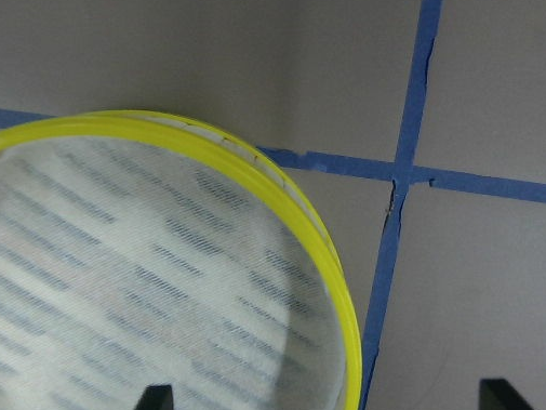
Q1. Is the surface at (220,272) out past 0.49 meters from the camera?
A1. No.

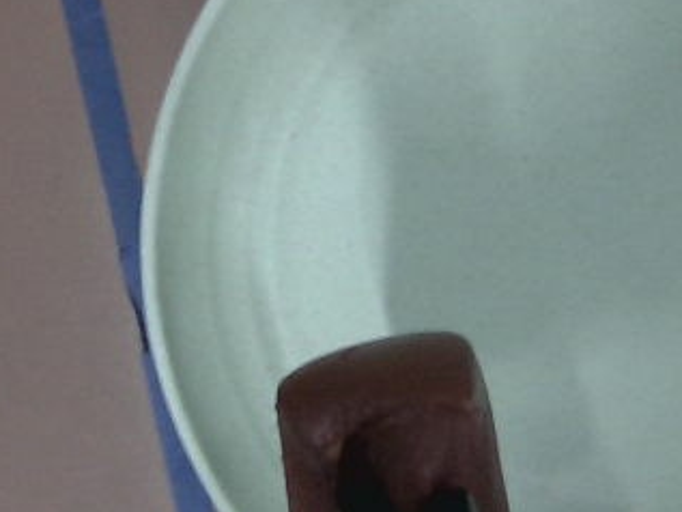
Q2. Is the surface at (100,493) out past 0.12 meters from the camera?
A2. Yes.

